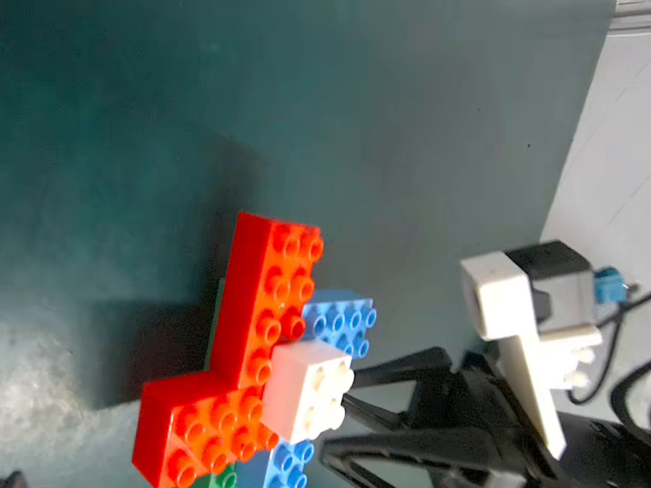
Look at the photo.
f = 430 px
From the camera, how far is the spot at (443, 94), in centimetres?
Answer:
around 33.6 centimetres
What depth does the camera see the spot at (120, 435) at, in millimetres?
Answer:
around 160 millimetres
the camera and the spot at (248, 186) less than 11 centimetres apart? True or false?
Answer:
false
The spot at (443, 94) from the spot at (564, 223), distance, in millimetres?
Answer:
around 497 millimetres
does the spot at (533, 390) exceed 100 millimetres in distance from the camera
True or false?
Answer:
true
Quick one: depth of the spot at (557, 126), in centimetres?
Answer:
around 63.7 centimetres
